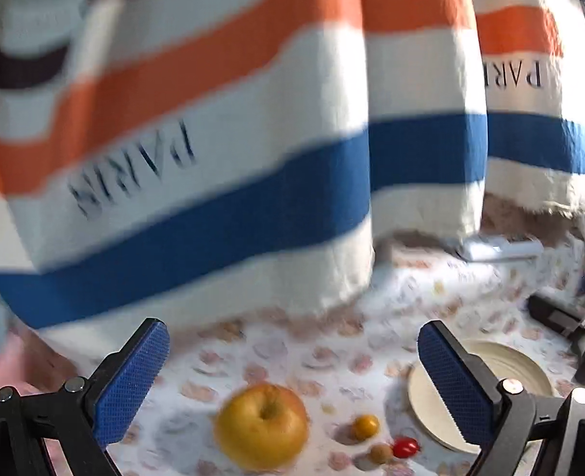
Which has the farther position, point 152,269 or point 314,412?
point 314,412

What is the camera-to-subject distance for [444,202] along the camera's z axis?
23.2 cm

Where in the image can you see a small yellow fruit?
[365, 427]

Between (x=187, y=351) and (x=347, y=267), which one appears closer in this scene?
(x=347, y=267)

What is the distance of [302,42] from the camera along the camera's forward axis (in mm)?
161

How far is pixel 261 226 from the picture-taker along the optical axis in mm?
230

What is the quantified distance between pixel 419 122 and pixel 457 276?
0.623ft

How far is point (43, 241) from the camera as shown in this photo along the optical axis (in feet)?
0.671

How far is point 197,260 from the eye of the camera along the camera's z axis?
231 mm

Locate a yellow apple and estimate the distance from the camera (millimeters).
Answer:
(261, 426), 211 millimeters

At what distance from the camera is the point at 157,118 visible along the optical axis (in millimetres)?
211

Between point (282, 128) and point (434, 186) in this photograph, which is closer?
point (282, 128)

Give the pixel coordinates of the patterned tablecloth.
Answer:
[293, 347]

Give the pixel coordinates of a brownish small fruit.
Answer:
[380, 452]

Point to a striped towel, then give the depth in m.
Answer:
(196, 106), 0.210 m

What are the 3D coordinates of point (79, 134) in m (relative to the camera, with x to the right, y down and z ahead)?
(-0.174, -0.084, 0.184)

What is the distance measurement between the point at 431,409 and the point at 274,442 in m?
0.182

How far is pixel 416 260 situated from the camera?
1.095 feet

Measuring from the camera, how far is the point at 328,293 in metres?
0.198

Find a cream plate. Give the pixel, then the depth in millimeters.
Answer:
[514,362], 292 millimeters

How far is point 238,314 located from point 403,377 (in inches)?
9.34

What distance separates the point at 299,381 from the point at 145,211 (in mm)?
262

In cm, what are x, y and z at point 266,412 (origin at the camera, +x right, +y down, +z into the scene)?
(-2.3, 15.2, 22.4)
